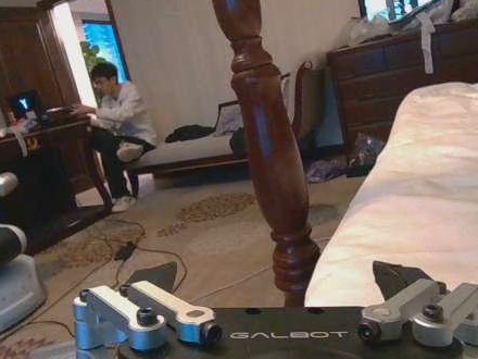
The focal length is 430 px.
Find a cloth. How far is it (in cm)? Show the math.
Pixel: (124, 114)
Edges: (123, 135), (137, 91)
Size in pixels = √((137 - 123)² + (135 - 91)²) = 46 px
Physical size ≈ 39.6 cm
Distance = focal length × physical size / size in pixels = 430 × 39.6 / 46 = 370.2 cm
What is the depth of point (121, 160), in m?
3.515
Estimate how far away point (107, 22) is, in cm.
461.3
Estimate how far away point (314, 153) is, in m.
3.801
